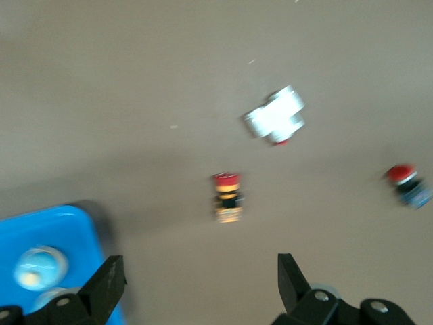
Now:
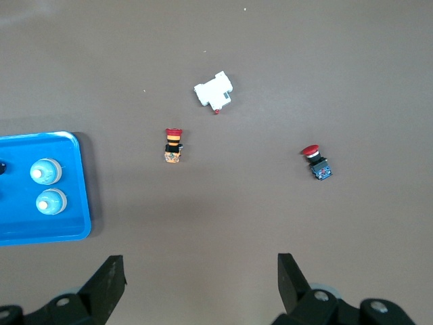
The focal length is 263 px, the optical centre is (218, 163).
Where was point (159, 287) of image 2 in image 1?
out of view
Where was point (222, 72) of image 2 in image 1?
[286, 89]
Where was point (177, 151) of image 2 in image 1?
[234, 205]
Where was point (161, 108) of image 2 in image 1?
[200, 148]
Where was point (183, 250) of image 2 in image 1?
out of view
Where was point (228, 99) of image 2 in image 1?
[297, 124]
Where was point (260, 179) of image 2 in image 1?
[342, 220]
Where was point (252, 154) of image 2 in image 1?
[328, 189]
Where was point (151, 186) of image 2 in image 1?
[201, 256]
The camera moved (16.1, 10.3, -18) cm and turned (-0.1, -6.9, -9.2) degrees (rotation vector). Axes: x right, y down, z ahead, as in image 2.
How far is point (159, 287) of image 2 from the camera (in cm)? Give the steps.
Match in image 1: out of view, so can't triangulate
Depth by eye ≈ 66.8 cm
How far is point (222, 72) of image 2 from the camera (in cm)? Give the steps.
Match in image 1: (286, 89)
Lens distortion: small
Without the rotation = (286, 89) rotated by (0.1, 6.9, 9.2) degrees = (333, 100)
Parallax in x = 333 - 222 = 111 px
Pixels from centre = 333 - 218 = 115 px
Depth = (focal length × move right - pixels from centre × move ahead) / parallax = (263 × 16.1 - 115 × (-18)) / 111 = (4234.3 - (-2070)) / 111 = 6304.3 / 111 = 56.8 cm
